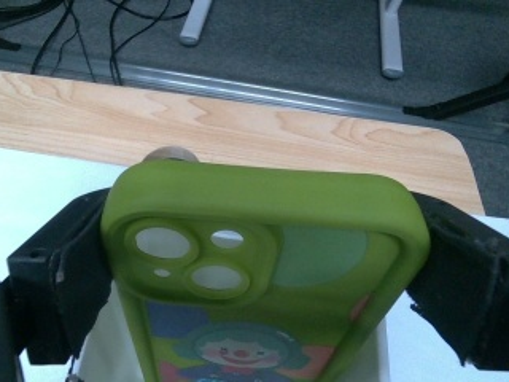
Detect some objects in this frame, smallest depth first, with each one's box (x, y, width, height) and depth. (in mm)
- black cable: [110, 0, 62, 86]; 1208 mm
- white metal table leg: [379, 0, 25, 80]; 1263 mm
- white metal table leg: [180, 0, 33, 46]; 1273 mm

